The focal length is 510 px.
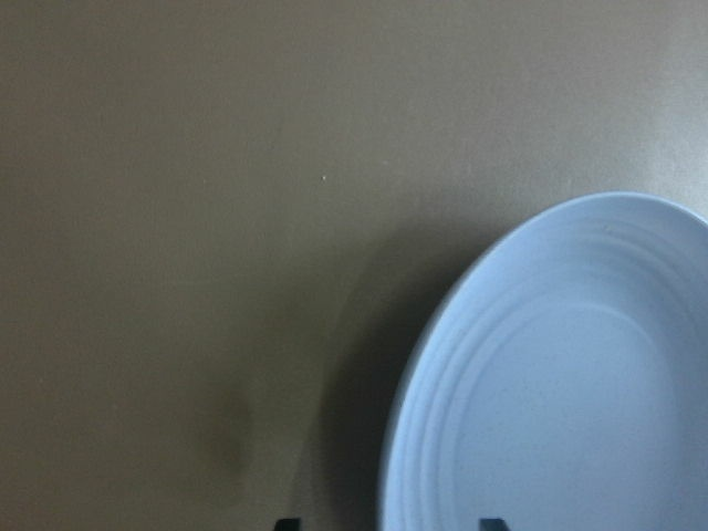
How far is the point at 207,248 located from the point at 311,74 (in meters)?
0.071

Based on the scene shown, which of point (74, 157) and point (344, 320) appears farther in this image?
point (344, 320)

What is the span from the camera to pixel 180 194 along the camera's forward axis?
0.162 meters

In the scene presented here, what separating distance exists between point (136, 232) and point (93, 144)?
2.9 cm

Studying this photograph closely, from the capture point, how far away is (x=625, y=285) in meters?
0.230

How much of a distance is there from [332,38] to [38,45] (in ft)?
0.304

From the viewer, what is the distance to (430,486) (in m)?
0.189

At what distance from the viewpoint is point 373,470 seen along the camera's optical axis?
0.612ft

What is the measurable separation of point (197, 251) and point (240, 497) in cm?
8.1

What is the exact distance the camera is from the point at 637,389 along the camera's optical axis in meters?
0.238

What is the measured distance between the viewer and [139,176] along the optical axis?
157 millimetres

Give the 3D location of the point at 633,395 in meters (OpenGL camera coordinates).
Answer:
(0.129, -0.059, -0.237)

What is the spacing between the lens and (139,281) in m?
0.156

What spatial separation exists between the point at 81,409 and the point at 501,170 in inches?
6.90

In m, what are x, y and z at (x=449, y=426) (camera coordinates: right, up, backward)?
(0.036, -0.060, -0.195)

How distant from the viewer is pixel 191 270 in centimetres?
16.2

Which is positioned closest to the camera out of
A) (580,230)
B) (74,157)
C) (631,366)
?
(74,157)

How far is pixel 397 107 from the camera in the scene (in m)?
0.194

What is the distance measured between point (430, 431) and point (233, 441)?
0.071 meters

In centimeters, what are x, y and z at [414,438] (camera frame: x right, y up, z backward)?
(2.1, -6.1, -18.4)

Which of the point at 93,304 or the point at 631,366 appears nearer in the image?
the point at 93,304

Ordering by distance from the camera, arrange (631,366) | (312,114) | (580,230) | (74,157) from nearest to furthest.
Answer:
(74,157) → (312,114) → (580,230) → (631,366)
